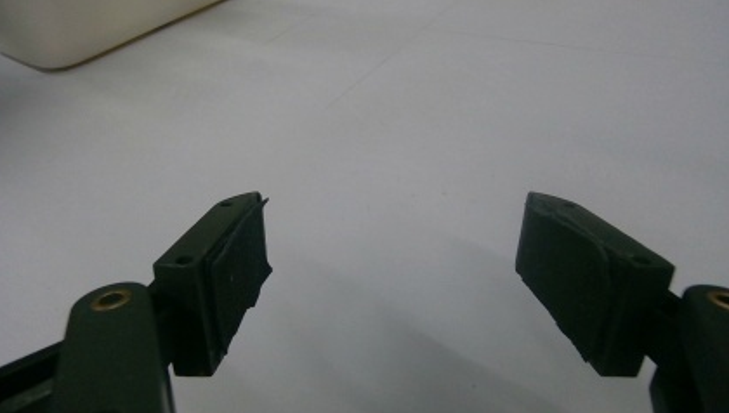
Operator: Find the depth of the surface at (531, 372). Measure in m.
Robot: Its depth is about 0.116 metres.
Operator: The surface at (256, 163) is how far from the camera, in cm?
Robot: Looks like 20.5 centimetres.
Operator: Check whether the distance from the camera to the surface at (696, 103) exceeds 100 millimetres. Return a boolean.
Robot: true
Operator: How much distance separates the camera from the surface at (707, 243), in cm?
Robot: Estimated at 14.0 centimetres.
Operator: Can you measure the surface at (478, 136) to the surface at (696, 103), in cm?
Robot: 11.8 centimetres
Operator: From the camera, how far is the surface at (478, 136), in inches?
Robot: The depth is 7.9 inches.
